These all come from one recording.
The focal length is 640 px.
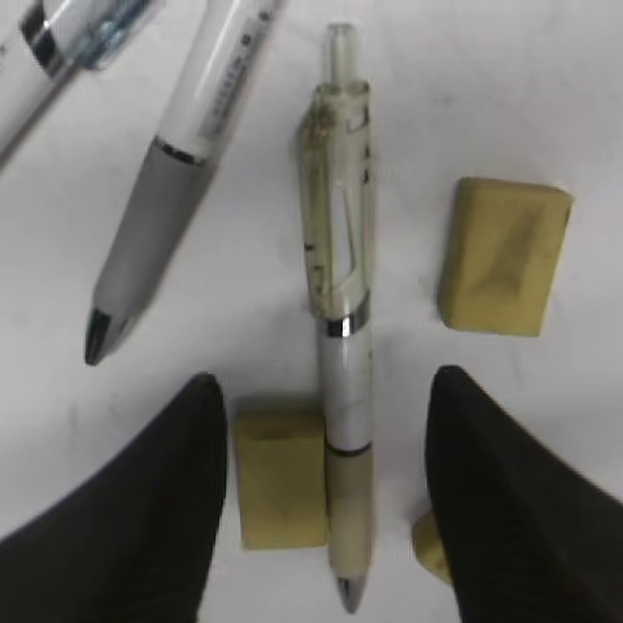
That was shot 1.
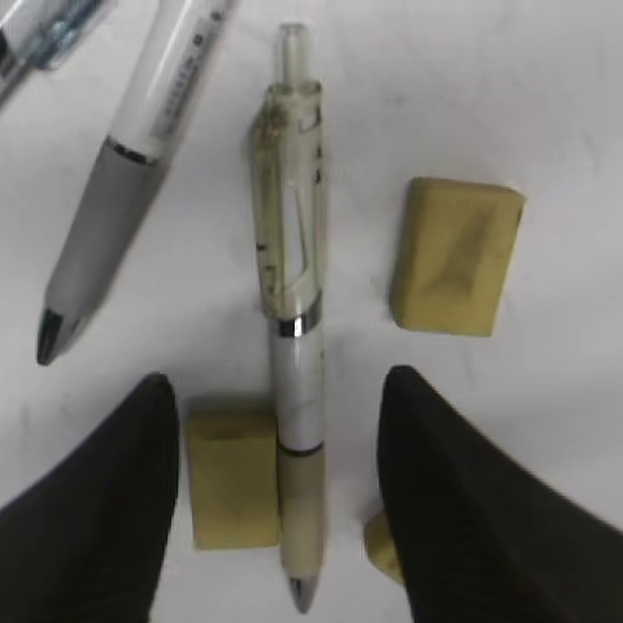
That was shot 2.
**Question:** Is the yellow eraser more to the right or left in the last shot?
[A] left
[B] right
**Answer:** [B]

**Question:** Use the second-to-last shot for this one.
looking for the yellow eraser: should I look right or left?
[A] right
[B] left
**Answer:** [A]

